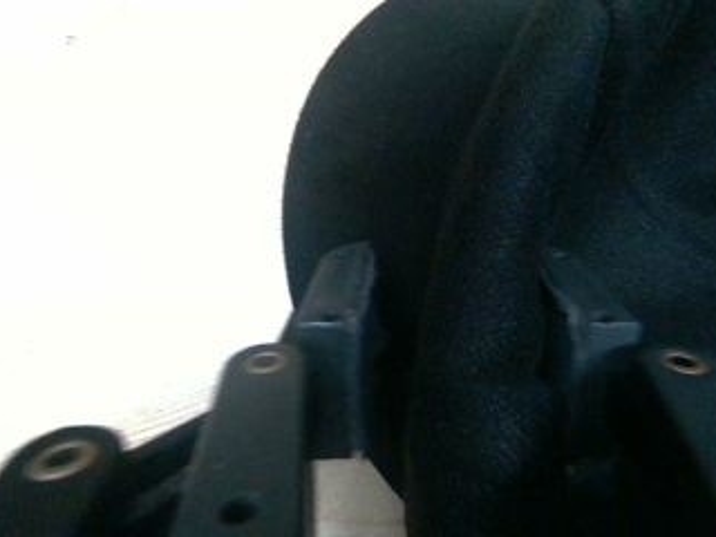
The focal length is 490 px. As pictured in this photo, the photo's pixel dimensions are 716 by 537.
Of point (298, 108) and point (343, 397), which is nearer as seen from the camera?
point (343, 397)

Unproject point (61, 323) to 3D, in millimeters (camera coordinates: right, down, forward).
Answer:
(-85, 16, 147)

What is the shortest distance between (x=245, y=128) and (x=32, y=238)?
0.238ft

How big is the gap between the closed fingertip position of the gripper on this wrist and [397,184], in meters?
0.034

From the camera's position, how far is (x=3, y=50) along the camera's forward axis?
0.597 ft

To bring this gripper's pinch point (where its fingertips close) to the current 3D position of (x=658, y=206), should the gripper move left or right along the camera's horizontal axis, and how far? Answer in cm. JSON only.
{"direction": "right", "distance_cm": 6.3}

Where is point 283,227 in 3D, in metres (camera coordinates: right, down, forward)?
(-0.021, -0.012, 0.140)

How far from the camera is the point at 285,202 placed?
0.139 meters

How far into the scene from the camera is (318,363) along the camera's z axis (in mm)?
79

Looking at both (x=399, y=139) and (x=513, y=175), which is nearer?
(x=513, y=175)

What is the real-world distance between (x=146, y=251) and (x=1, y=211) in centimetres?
5.1

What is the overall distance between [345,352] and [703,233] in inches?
4.21

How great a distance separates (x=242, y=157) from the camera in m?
0.156

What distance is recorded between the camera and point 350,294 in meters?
0.086

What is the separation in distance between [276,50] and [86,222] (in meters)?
0.082

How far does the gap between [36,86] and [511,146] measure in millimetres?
169

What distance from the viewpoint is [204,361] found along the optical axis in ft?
0.451

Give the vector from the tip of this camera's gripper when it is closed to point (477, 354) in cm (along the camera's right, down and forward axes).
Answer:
(0.0, 0.6, -3.5)

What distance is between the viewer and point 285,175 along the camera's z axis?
14.1cm

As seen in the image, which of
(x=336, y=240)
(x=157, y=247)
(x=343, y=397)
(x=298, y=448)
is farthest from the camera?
(x=157, y=247)

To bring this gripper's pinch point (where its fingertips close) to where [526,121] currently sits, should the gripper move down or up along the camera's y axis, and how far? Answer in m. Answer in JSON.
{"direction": "up", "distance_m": 0.034}

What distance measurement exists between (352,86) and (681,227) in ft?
0.327

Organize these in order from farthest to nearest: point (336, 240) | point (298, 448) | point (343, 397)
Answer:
point (336, 240) → point (343, 397) → point (298, 448)

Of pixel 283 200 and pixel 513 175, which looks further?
pixel 283 200

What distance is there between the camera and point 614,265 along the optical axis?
0.405 feet

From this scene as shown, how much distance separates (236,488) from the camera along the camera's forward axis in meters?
0.052

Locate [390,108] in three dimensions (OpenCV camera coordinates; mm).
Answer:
(9, -44, 134)
